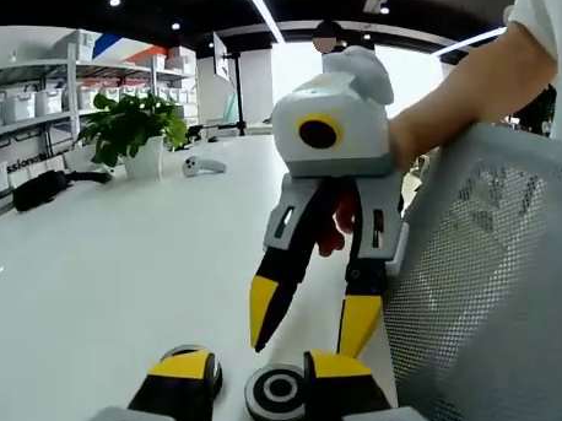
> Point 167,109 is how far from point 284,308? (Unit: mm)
759
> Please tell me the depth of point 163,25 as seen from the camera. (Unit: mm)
3309
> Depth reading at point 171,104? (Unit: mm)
735
